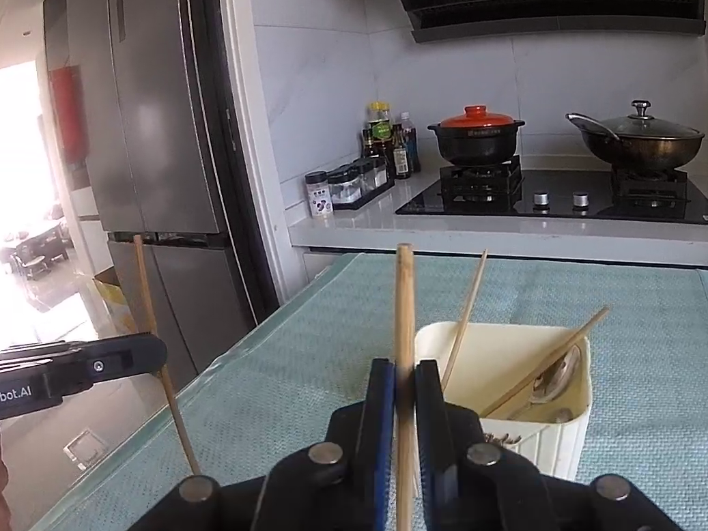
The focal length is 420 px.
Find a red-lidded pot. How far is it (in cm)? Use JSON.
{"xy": [477, 132], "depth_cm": 97.5}
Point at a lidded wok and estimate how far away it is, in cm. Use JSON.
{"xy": [638, 139], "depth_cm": 76.6}
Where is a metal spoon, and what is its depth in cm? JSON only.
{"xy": [559, 375], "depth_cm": 35.5}
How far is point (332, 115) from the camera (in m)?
1.160
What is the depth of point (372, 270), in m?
0.851
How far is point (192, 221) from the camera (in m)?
1.089
